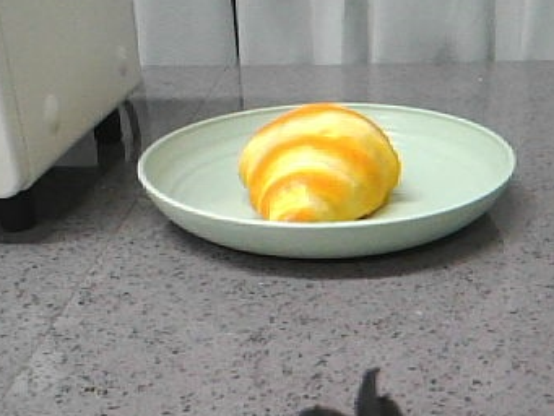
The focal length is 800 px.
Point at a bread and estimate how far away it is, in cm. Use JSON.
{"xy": [317, 164], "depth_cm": 37.7}
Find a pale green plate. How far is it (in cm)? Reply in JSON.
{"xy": [458, 164], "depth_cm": 45.3}
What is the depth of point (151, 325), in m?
0.321
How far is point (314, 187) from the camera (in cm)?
36.9
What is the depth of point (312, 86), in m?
0.671
